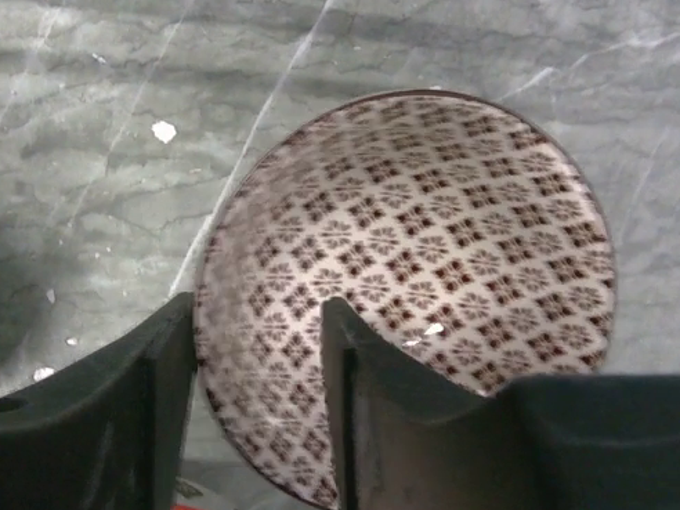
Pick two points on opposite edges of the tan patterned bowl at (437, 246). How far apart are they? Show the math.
Physical span: about 11.6 cm
Opposite edges: (201, 379), (583, 175)
Apparent span = sqrt((583 - 201)^2 + (379 - 175)^2) = 433 px
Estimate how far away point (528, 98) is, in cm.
20.3
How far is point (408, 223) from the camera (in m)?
0.172
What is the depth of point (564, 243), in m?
0.157
